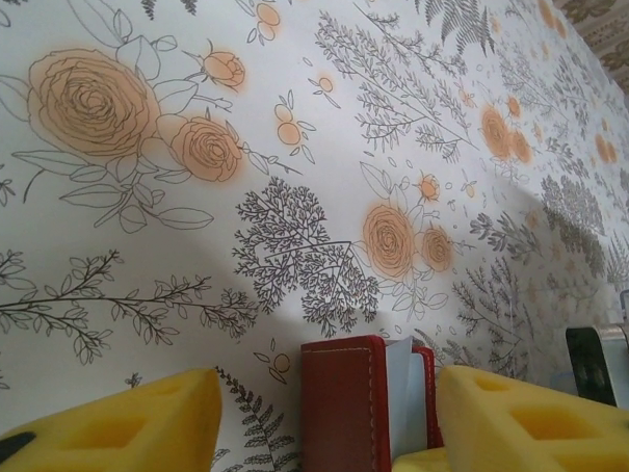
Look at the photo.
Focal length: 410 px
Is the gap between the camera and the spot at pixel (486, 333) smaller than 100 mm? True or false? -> false
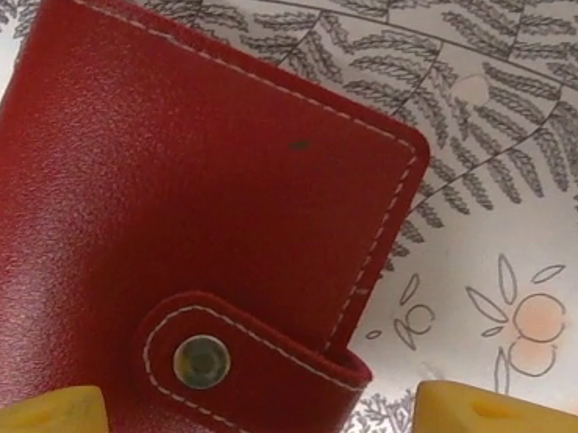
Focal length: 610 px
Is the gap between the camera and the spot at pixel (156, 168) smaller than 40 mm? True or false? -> false
